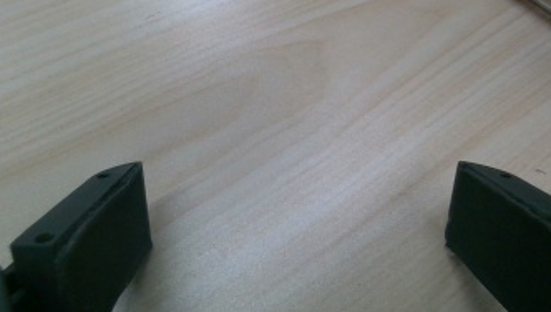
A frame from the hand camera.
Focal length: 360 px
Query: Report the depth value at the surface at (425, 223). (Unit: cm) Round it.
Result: 11 cm
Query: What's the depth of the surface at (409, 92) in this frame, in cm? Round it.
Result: 13 cm
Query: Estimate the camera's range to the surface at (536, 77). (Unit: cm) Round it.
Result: 13 cm
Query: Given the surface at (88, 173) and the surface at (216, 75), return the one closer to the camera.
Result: the surface at (88, 173)
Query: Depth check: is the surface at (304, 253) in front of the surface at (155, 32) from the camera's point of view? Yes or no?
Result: yes
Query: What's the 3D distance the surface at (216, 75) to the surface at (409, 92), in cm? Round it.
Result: 7 cm
